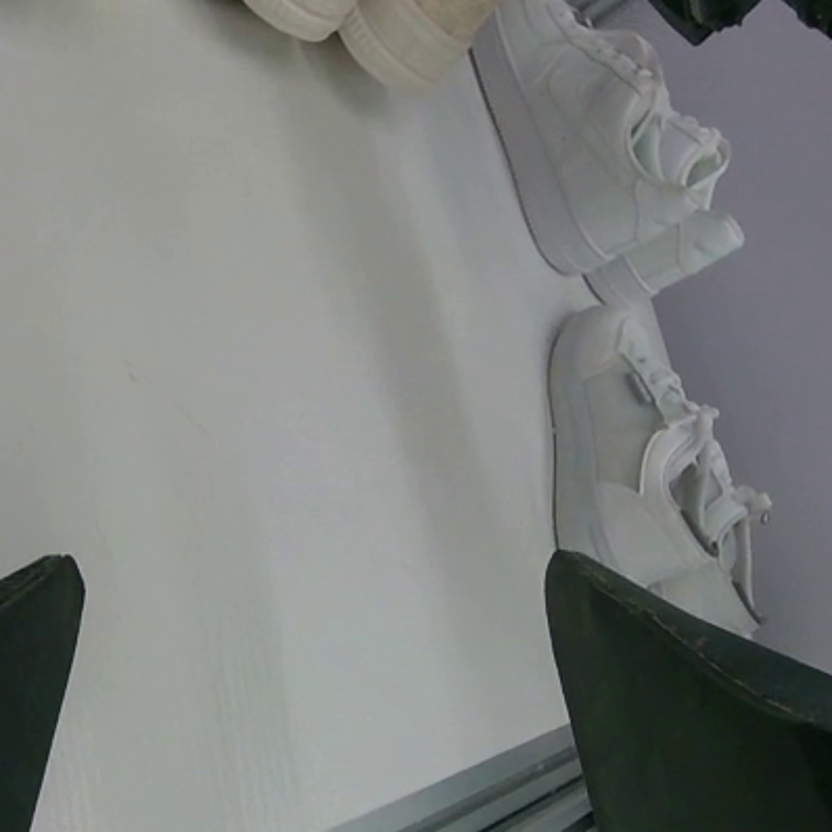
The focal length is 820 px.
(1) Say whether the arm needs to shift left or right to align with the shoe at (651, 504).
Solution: right
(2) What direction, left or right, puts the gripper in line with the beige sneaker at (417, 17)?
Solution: right
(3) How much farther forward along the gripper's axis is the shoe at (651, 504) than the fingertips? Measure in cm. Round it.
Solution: 23 centimetres
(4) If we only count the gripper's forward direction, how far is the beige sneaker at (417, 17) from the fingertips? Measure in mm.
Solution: 399 millimetres
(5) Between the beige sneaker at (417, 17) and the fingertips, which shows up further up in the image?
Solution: the beige sneaker at (417, 17)
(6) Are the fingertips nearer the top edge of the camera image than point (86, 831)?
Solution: yes
